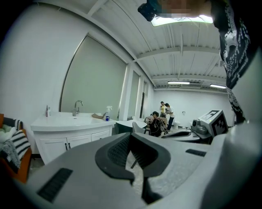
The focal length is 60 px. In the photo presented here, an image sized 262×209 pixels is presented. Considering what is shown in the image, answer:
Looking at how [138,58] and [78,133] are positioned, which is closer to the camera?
[78,133]

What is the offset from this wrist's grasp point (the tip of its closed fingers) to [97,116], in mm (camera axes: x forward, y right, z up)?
(939, -613, -202)

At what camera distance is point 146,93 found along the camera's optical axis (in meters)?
3.522

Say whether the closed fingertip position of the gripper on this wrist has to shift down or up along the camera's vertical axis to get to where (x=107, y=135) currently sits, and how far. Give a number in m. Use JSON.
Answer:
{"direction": "down", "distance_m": 0.455}

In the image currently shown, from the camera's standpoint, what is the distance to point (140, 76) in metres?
2.972

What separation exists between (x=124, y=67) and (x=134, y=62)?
0.506 m

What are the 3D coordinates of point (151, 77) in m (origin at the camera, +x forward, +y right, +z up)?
(3.297, 1.210, 1.477)

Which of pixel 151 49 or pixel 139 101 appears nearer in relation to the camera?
pixel 151 49

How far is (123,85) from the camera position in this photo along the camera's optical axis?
6.721 ft

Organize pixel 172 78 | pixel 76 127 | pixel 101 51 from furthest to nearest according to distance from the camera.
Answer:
pixel 172 78
pixel 101 51
pixel 76 127

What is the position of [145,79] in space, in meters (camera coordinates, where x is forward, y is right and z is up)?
(3.202, 0.858, 1.270)

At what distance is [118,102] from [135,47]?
1.943 metres

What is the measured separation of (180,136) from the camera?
13.5 cm

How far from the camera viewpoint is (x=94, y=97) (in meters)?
1.262

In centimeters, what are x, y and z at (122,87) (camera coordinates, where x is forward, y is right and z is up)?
(205.5, -23.4, 51.0)

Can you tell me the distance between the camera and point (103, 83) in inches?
56.18

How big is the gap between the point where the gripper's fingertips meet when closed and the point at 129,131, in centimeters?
127.5

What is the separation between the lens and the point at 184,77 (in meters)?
2.315

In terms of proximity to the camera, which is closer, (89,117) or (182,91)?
(89,117)

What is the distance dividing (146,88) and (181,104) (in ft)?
8.577

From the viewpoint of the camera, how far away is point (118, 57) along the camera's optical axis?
171.8cm

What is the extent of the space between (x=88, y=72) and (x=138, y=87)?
7.423ft

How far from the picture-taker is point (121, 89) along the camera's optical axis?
2.013m

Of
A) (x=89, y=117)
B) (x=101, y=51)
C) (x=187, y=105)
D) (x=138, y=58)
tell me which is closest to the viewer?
(x=89, y=117)

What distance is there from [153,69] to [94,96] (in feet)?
9.494

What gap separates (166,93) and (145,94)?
1713 mm

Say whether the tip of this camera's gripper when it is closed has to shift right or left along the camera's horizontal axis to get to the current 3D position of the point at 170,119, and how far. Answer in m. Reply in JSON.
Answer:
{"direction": "right", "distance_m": 2.081}
